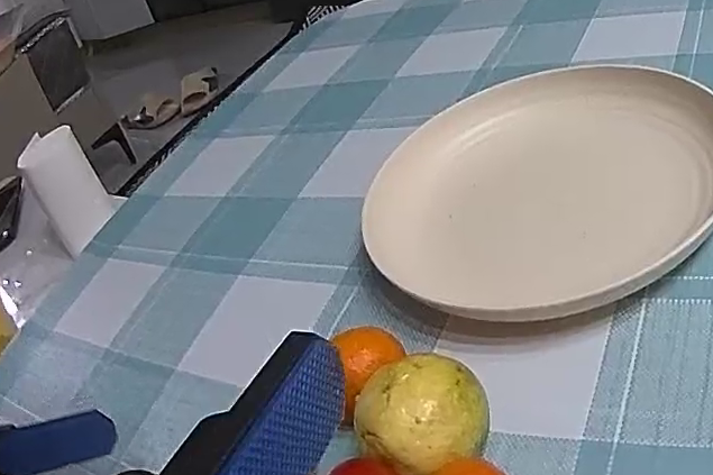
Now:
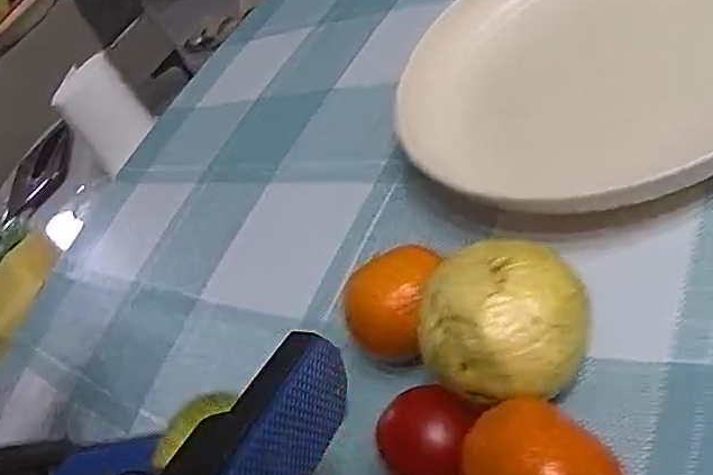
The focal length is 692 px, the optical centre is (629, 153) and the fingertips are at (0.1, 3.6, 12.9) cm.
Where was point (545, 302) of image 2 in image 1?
[459, 409]
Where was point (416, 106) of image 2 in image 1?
[378, 223]
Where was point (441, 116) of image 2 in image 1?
[400, 233]
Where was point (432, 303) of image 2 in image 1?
[378, 396]
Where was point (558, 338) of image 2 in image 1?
[469, 437]
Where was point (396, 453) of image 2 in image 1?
out of view
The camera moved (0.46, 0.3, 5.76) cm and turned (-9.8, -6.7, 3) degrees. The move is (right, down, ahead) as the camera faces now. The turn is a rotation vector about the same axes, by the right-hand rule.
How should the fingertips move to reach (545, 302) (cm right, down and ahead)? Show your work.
Same point in image 1: (459, 409)
Lens distortion: too large to triangulate
Estimated depth ≈ 17.5 cm
Right of the camera = (x − centre x) × depth ÷ focal length = (545 − 629) × 17.5 ÷ 692 = -2.1 cm
Down from the camera = (y − centre y) × depth ÷ focal length = (302 − 153) × 17.5 ÷ 692 = 3.8 cm
Offset = (right, down, depth) − fingertips = (-2.1, 3.8, 17.5) − (0.1, 3.6, 12.9) = (-2.2, 0.2, 4.6) cm
Between the fingers? no
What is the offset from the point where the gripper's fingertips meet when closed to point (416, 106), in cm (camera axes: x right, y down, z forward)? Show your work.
Same point in image 1: (378, 223)
Lens distortion: too large to triangulate
Estimated depth ≈ 27.6 cm
Right of the camera ≈ -8.8 cm
Down from the camera ≈ -2.0 cm
Offset = (right, down, depth) − fingertips = (-8.8, -2.0, 27.6) − (0.1, 3.6, 12.9) = (-8.9, -5.6, 14.7) cm
Between the fingers? no
